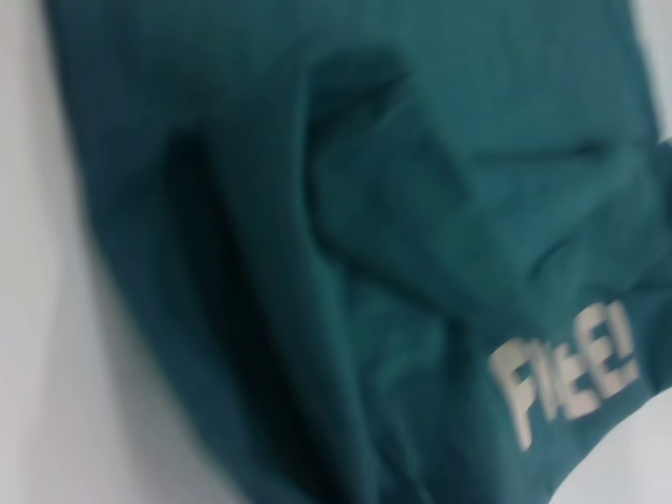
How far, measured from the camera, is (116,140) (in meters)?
0.194

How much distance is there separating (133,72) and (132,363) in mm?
89

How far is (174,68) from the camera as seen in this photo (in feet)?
0.681

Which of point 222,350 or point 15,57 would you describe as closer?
point 15,57

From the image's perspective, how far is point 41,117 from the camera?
178 mm

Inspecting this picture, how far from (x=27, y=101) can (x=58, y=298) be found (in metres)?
0.055

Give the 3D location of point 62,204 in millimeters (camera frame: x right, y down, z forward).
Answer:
(-74, -14, 179)

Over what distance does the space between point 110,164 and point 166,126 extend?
23 millimetres

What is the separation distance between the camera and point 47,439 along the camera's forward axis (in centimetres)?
16.6

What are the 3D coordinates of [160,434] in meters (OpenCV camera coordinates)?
(-0.050, 0.052, 0.189)

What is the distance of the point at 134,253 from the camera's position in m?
0.193

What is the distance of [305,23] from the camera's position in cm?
25.1

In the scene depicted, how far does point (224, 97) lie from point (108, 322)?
8.4 centimetres

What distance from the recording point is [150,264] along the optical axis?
196mm

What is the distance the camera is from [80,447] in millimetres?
171

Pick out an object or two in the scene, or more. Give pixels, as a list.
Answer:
- lettering [567,366]
